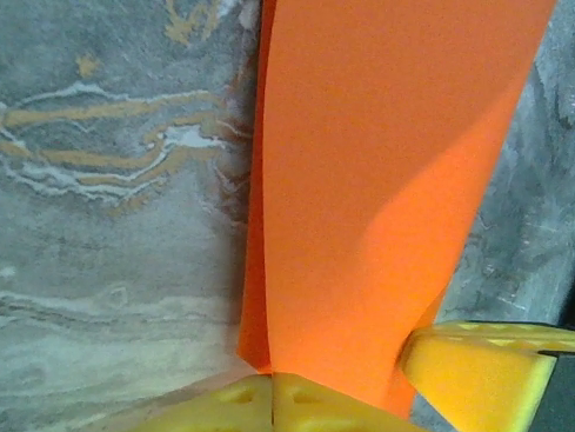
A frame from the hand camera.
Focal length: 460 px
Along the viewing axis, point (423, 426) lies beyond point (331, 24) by 0.113 m.
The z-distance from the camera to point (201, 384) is 0.091 m.
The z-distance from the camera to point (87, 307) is 0.068 m.
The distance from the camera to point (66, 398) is 0.069 m.
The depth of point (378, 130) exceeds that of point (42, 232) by 0.044 m.
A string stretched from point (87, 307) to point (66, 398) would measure 0.015 m.
